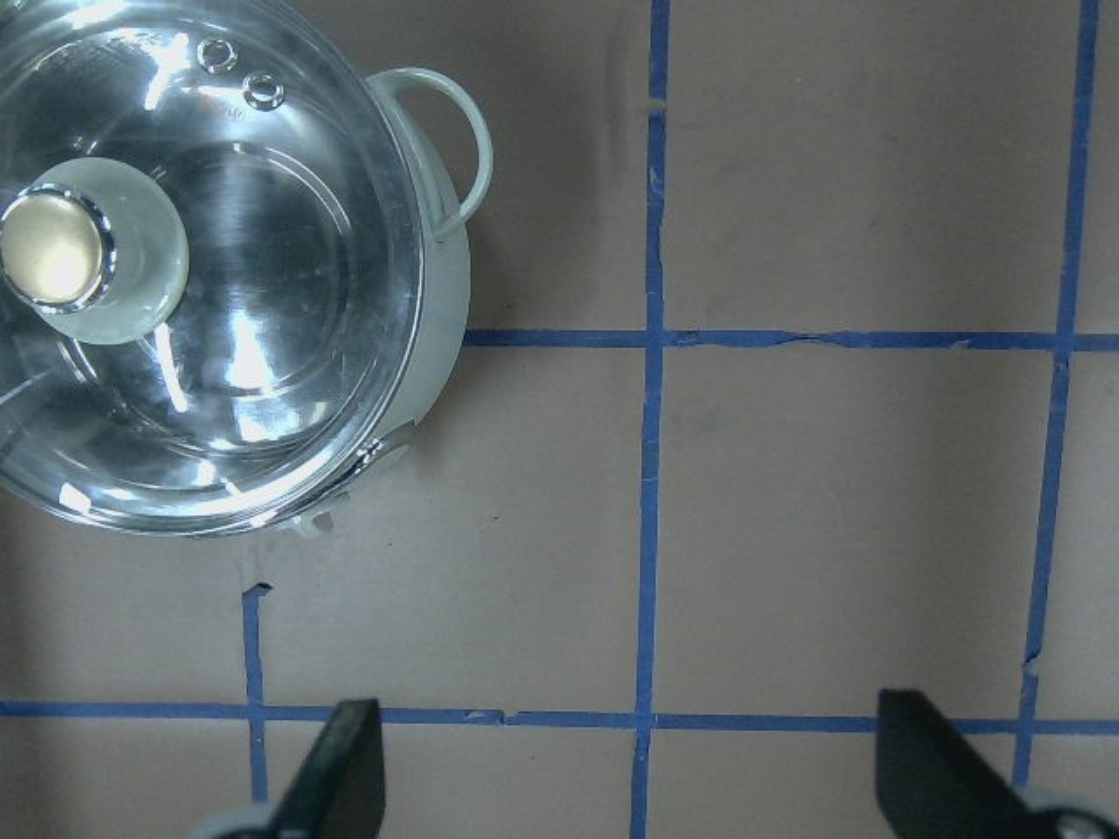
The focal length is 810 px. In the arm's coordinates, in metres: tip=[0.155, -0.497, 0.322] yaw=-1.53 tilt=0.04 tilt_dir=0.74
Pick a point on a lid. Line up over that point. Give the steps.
Lid: at (298, 214)
Spot straight below the gripper: (599, 472)
Offset right in the picture ≈ -0.144 m
Offset up in the picture ≈ 0.141 m
Picture right, in the arm's axes = (cos(yaw), sin(yaw)) = (cos(-1.53), sin(-1.53)) = (0.041, -0.999)
Picture up, in the arm's axes = (-sin(yaw), cos(yaw)) = (0.999, 0.041)
Move = offset right × picture right + offset up × picture up = -0.144 × (0.041, -0.999) + 0.141 × (0.999, 0.041) = (0.135, 0.150) m
Target = tip + move = (0.155, -0.497) + (0.135, 0.150) = (0.290, -0.347) m
Length of the move = √(0.135² + 0.150²) = 0.202 m
Lined up before moving (within 0.02 m)? 0.202 ≥ 0.02, so no
